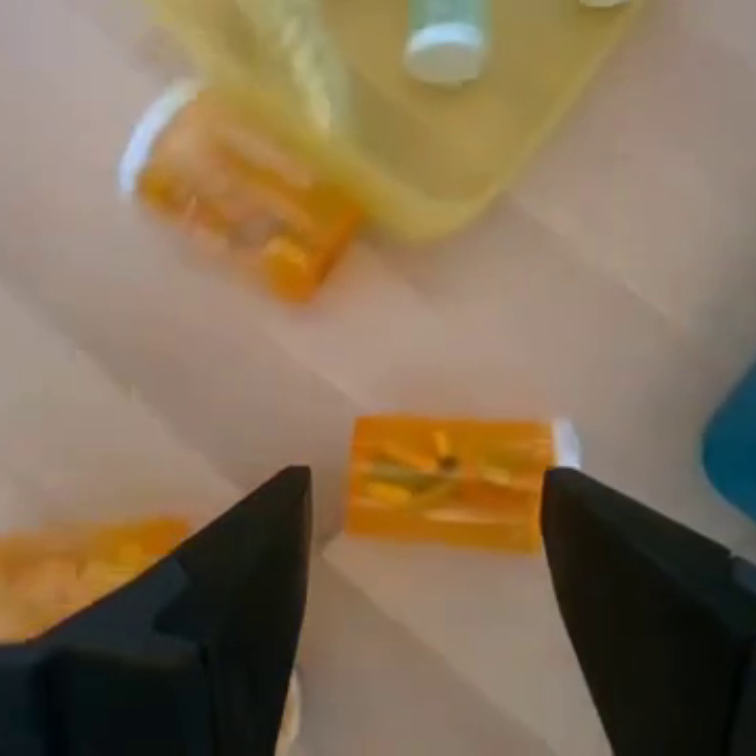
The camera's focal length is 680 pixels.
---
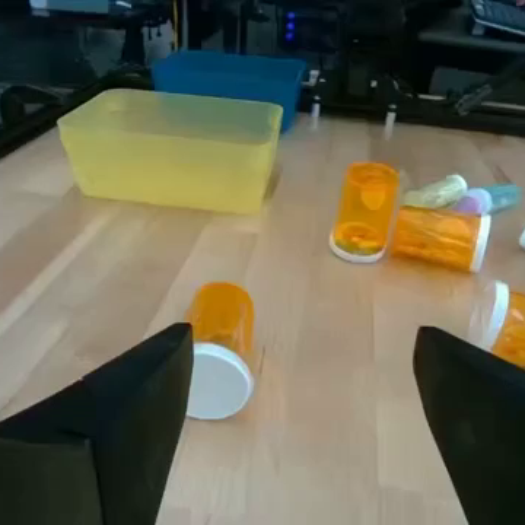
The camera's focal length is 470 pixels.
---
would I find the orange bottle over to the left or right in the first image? left
